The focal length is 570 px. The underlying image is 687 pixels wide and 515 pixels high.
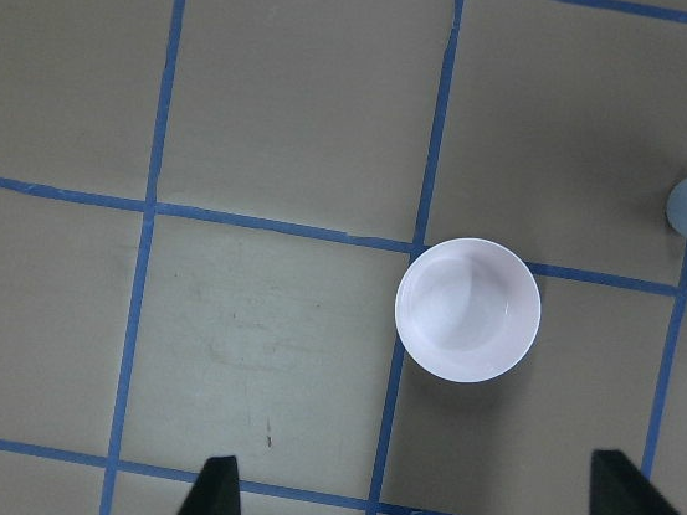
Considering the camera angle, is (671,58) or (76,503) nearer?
(671,58)

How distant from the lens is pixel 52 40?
510 mm

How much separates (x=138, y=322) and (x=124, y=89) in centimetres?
20.5

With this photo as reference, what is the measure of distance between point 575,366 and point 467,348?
0.099 m

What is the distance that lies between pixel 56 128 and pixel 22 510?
0.348 metres

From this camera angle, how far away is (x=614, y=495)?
129mm

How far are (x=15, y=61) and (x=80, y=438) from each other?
340 millimetres

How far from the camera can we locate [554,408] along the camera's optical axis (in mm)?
508

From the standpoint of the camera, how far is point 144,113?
510mm

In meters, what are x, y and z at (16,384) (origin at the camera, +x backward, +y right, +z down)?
(-0.529, -0.294, 0.114)

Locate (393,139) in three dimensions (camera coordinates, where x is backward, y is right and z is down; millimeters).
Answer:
(-501, 44, -103)

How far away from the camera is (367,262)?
0.509 m

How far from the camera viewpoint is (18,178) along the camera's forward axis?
0.518 meters

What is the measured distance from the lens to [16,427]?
53.2 centimetres

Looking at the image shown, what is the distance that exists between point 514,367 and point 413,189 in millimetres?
184

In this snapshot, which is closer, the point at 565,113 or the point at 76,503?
the point at 565,113

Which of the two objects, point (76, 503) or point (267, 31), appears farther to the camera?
point (76, 503)

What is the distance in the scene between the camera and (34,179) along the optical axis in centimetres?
51.8

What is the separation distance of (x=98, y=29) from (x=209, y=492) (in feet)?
1.612

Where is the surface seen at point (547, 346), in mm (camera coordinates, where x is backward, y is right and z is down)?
(-505, 182, 80)

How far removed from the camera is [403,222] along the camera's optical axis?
1.657ft
